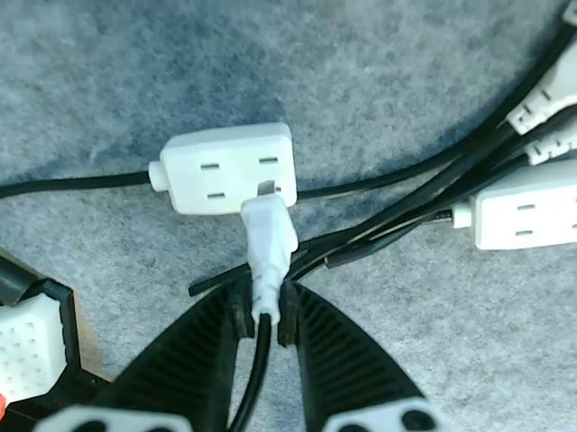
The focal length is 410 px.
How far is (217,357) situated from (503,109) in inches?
5.56

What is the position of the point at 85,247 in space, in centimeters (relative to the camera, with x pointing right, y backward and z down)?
(-10.1, -19.4, 1.5)

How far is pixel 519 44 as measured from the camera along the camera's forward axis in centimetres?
15.3

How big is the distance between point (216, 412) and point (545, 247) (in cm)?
17.8

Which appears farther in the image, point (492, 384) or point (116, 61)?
point (492, 384)

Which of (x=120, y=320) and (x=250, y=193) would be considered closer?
(x=250, y=193)

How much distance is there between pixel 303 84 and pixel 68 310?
0.541ft

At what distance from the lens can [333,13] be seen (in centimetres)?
14.8

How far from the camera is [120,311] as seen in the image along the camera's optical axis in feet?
0.701

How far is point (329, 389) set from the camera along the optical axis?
86mm

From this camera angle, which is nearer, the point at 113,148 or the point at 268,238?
the point at 268,238

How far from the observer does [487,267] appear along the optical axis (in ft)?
0.660

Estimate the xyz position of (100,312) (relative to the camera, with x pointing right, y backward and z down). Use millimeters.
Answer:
(-103, -213, 50)

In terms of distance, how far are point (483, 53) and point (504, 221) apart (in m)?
0.067

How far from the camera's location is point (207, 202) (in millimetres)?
163

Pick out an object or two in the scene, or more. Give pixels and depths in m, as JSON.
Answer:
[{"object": "grey carpet", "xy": [108, 71], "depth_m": 0.157}, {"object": "white two-prong plug", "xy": [271, 237], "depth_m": 0.130}, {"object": "white outlet block", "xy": [222, 166], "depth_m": 0.156}]

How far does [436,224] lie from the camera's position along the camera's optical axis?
190 mm

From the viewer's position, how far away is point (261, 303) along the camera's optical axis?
11.9 cm
